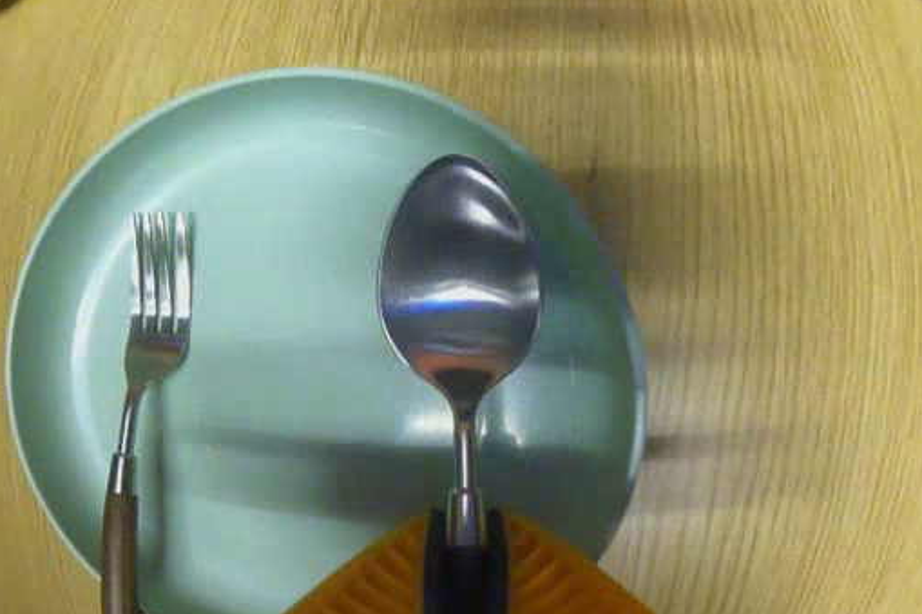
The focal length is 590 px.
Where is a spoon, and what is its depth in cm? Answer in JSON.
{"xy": [461, 281], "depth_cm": 14.3}
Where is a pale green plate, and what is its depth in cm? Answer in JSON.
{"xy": [281, 147], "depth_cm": 18.9}
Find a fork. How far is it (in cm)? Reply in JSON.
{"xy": [160, 334], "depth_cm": 18.8}
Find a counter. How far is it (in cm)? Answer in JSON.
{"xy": [797, 256], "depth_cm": 18.1}
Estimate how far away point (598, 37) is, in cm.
20.2
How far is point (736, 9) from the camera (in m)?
0.198
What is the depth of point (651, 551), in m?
0.173
